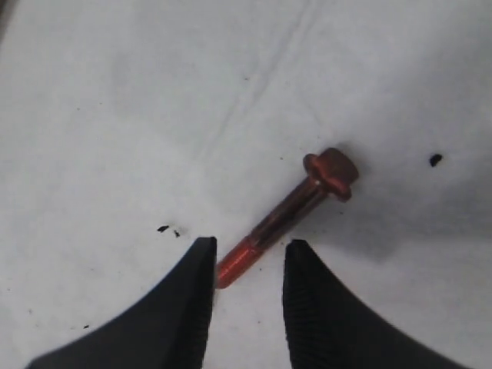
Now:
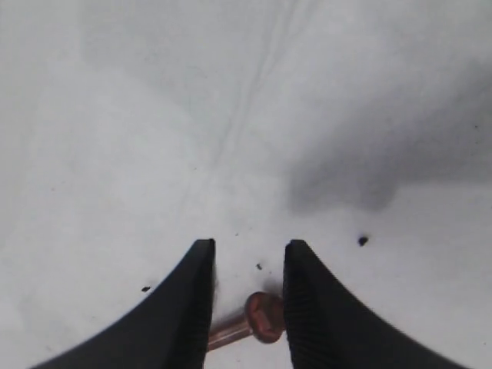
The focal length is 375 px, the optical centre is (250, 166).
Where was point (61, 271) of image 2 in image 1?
[87, 216]
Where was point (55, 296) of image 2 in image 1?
[75, 246]
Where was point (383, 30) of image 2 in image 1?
out of view
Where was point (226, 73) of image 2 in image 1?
out of view
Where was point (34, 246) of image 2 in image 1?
[62, 186]
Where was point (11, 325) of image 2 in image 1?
[15, 284]
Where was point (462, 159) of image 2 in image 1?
out of view
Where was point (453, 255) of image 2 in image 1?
out of view
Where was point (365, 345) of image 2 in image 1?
on the gripper
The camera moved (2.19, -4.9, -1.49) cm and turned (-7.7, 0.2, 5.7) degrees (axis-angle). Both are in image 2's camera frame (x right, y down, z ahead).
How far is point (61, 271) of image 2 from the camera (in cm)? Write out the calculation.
In image 1: (87, 216)
Lens distortion: small
Corrected for the turn = (87, 216) rotated by (7.7, -0.2, -5.7) degrees = (91, 181)
Parallax in y = 181 − 271 = -90 px
Pixels from centre = 181 − 166 = 15 px
Depth = (focal length × move down − pixels from centre × move ahead) ÷ parallax = (375 × (-4.9) − 15 × (-1.49)) ÷ (-90) = (-1837.5 − (-22.35)) ÷ (-90) = -1815.15 ÷ (-90) = 20.2 cm
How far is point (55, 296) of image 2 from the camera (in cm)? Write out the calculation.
In image 1: (75, 246)
Lens distortion: small
Corrected for the turn = (75, 246) rotated by (7.7, -0.2, -5.7) degrees = (83, 211)
Parallax in y = 211 − 296 = -85 px
Pixels from centre = 211 − 166 = 45 px
Depth = (focal length × move down − pixels from centre × move ahead) ÷ parallax = (375 × (-4.9) − 45 × (-1.49)) ÷ (-85) = (-1837.5 − (-67.05)) ÷ (-85) = -1770.45 ÷ (-85) = 20.8 cm
